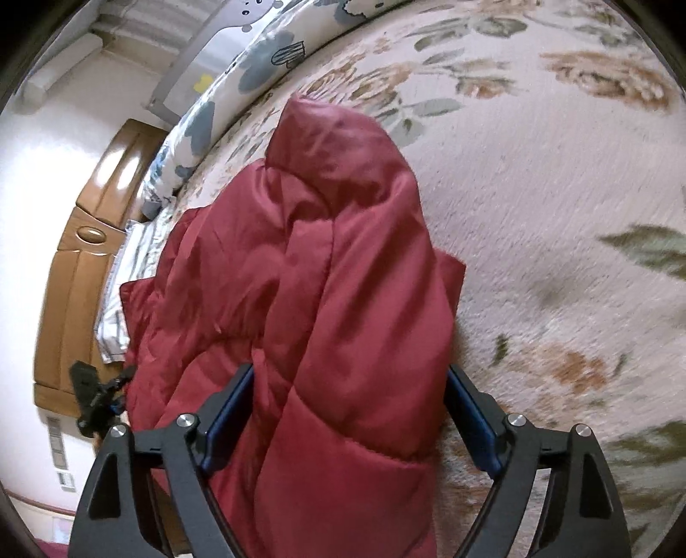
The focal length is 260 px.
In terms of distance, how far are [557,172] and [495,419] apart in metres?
0.16

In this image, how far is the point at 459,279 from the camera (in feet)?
0.41

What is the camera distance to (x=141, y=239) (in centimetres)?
93.4

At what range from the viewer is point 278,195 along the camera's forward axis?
5.09 inches

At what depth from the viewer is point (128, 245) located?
3.049 ft

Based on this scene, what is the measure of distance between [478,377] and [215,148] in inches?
37.33

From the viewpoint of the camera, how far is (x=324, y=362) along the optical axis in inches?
3.10

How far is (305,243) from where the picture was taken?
4.09 inches

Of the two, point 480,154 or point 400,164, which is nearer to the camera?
point 400,164

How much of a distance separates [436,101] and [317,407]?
272 mm

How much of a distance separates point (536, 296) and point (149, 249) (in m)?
1.15

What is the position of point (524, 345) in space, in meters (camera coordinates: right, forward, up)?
(0.089, 0.111, -0.026)

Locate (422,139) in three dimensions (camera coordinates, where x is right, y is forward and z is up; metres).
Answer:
(0.065, 0.197, 0.136)

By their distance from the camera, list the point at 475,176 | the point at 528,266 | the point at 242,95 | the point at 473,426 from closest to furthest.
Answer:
the point at 473,426, the point at 528,266, the point at 475,176, the point at 242,95

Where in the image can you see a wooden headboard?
(73, 279)

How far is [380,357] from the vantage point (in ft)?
0.25

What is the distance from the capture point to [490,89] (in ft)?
0.53

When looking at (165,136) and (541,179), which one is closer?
(541,179)
